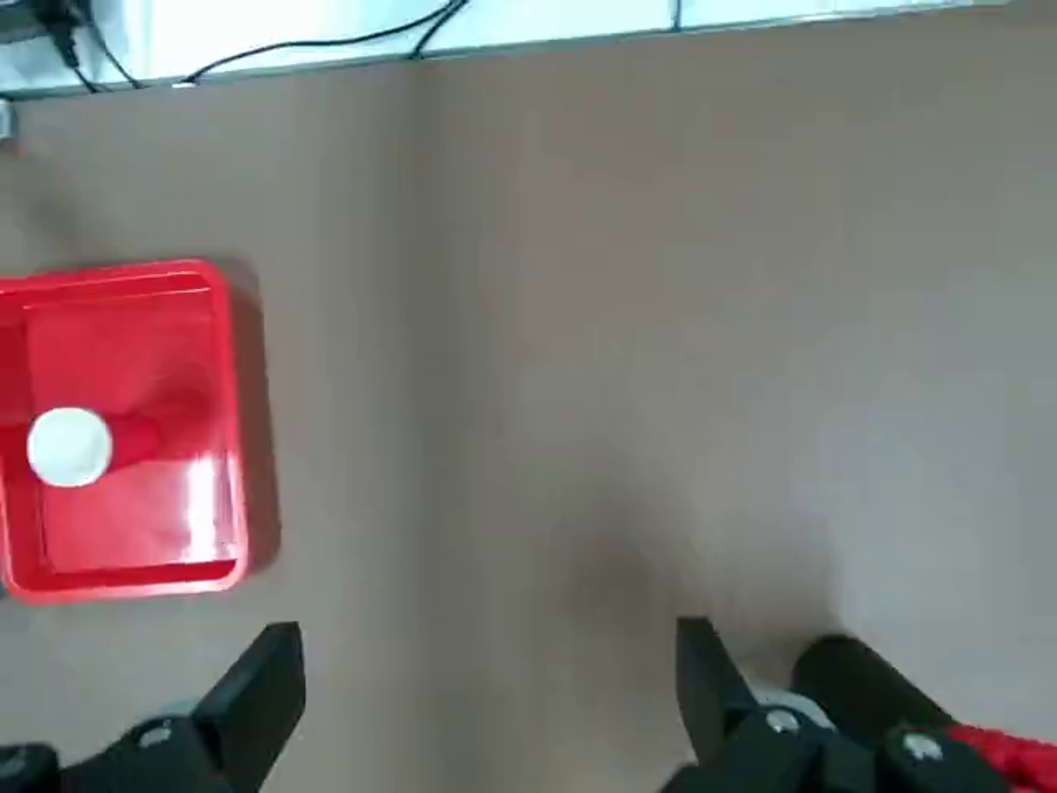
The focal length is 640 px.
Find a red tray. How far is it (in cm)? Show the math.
Position in the image: (116, 342)
Opposite edges: (104, 270), (128, 596)
Size in the image = √((128 − 104)² + (596 − 270)²) = 327 px
Real size ≈ 32.9 cm
Depth = focal length × real size / size in the image = 640 × 32.9 / 327 = 64.4 cm
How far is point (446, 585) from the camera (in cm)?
65.5
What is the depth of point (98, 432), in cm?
57.0
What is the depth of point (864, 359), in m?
0.63
